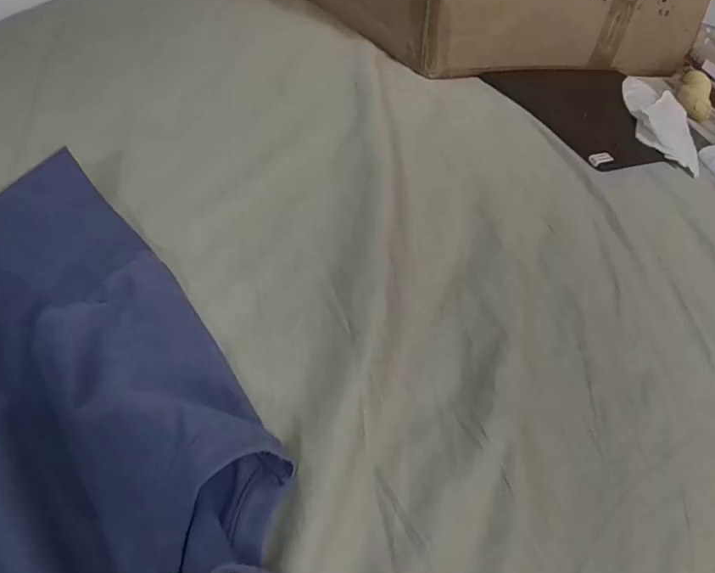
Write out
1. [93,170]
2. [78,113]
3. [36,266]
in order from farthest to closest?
[78,113] → [93,170] → [36,266]

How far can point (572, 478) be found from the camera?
0.733 feet

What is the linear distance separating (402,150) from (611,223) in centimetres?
16.9

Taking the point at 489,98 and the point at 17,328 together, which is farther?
the point at 489,98

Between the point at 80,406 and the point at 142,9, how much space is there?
1.932 feet

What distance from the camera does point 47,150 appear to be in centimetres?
33.9

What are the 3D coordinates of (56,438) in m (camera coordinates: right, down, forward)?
(-0.140, 0.069, 0.187)

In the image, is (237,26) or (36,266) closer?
(36,266)

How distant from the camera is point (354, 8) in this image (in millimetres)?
516

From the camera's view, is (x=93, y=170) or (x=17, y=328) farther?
(x=93, y=170)

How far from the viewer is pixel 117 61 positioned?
0.445 m

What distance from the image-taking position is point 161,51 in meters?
0.460

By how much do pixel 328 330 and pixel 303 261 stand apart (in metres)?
0.050

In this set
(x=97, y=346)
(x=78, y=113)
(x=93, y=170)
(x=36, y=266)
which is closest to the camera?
(x=97, y=346)

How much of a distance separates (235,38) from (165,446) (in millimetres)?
456

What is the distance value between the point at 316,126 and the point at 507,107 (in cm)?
18.8

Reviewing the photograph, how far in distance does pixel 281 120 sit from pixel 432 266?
17.7 cm

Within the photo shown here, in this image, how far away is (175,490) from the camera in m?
0.174

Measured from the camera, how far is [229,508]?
0.588 ft

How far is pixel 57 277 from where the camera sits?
0.239 meters

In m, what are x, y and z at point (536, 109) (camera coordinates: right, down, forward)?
(0.179, -0.172, 0.445)

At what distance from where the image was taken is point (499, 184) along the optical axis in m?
0.355

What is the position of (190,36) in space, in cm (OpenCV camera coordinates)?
(-16.5, -29.1, 48.7)
